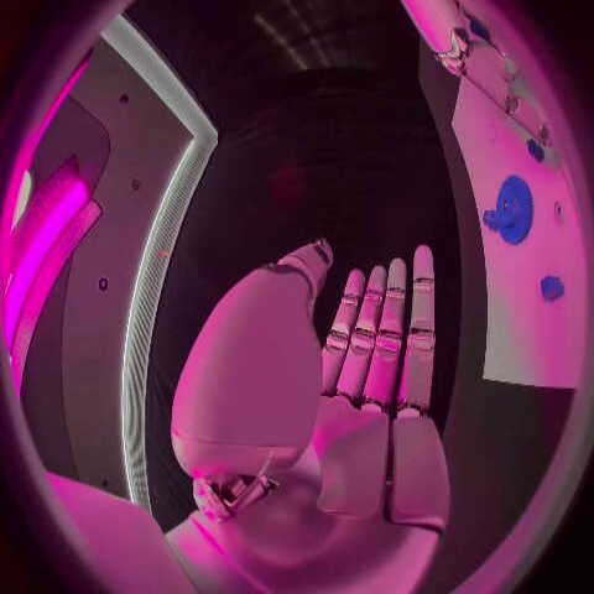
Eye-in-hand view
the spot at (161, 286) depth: 1.050 metres
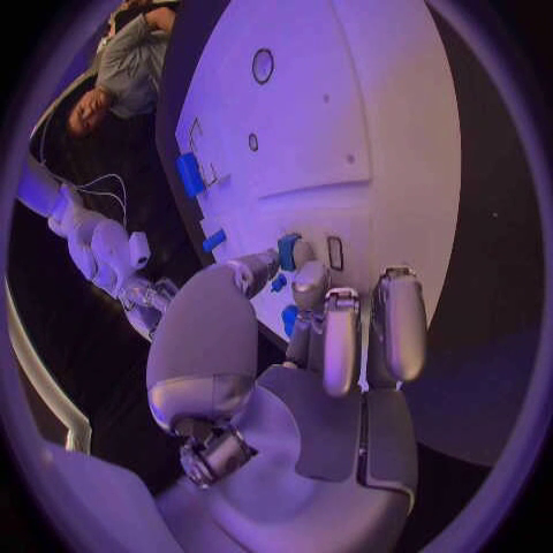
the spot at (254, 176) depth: 0.134 metres
